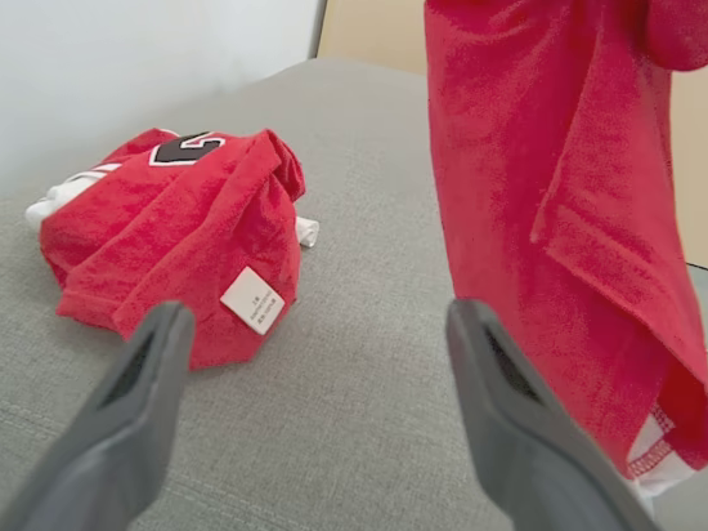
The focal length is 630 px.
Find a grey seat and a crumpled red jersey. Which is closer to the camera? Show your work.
Grey seat: at (277, 513), depth ≈ 30.9 cm
Crumpled red jersey: at (180, 222), depth ≈ 35.8 cm
Comparison: 30.9 < 35.8
Answer: grey seat
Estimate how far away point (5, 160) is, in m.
0.681
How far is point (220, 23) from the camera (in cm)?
102.7
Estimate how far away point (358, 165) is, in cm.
62.2
